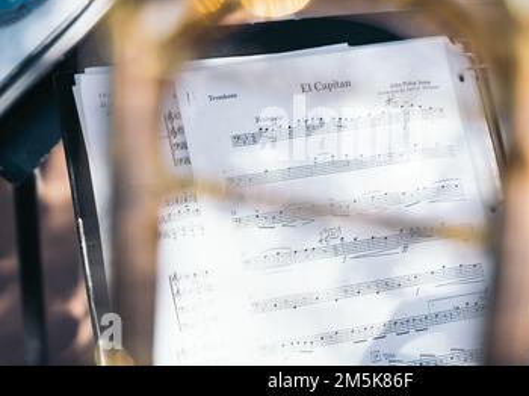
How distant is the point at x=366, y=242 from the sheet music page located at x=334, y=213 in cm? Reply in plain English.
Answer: The vector from the sheet music page located at x=334, y=213 to the point at x=366, y=242 has a length of 3.1 cm.
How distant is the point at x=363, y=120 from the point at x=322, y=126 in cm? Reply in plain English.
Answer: The vector from the point at x=322, y=126 to the point at x=363, y=120 has a length of 3.1 cm.
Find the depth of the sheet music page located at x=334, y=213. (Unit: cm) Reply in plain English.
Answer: In this image, the depth of the sheet music page located at x=334, y=213 is roughly 84.9 cm.
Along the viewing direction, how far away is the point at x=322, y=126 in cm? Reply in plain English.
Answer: Along the camera's viewing axis, the point at x=322, y=126 is 86.1 cm out.
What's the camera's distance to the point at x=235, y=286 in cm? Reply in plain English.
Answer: The scene depth at the point at x=235, y=286 is 83.5 cm.
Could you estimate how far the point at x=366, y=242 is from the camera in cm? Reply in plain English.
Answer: Measured from the camera, the point at x=366, y=242 is 85.0 cm away.
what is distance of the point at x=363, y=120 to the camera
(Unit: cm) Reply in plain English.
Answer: The point at x=363, y=120 lies at roughly 86.3 cm from the camera.
